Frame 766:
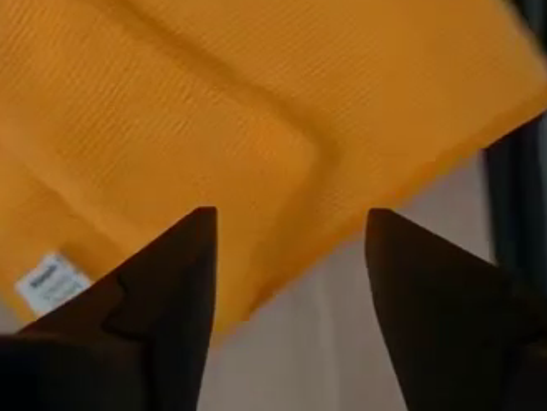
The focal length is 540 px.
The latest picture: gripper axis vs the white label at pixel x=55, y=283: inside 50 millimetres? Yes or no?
no
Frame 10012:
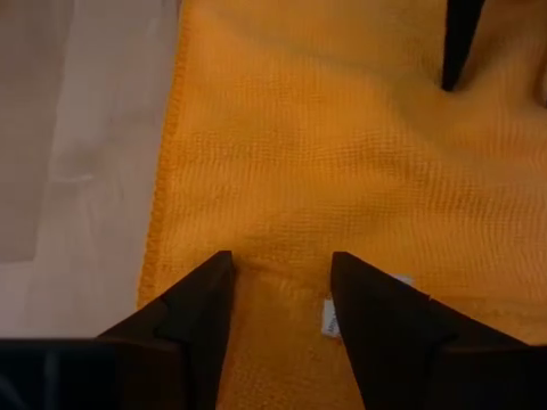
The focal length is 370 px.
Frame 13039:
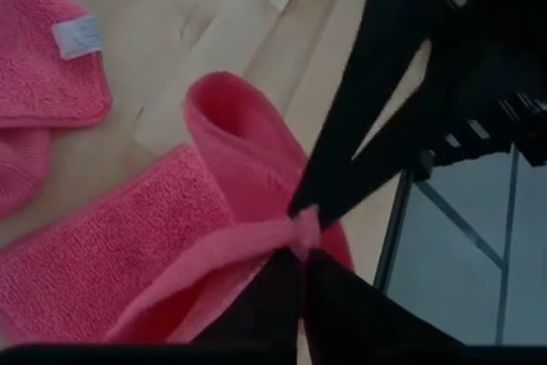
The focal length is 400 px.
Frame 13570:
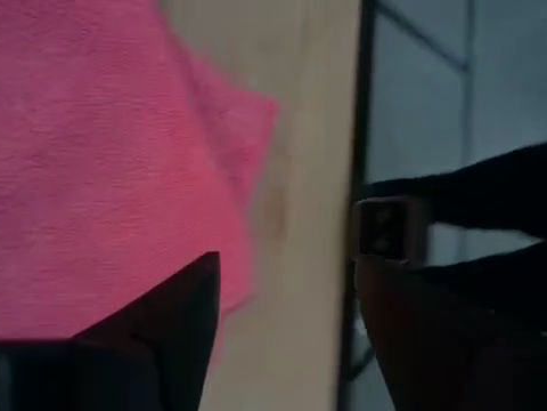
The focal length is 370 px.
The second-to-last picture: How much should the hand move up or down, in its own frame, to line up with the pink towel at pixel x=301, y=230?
12 millimetres up
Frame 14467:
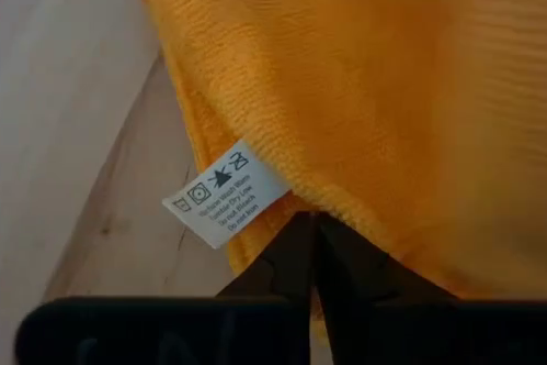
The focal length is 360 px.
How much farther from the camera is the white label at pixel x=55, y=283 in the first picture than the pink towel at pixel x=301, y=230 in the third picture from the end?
63 millimetres
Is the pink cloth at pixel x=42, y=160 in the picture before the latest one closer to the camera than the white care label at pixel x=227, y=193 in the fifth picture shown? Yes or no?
no
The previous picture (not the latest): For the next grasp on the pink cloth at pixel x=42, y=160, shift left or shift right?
left
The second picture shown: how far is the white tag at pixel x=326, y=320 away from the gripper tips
17 millimetres
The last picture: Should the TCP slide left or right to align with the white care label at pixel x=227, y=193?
left
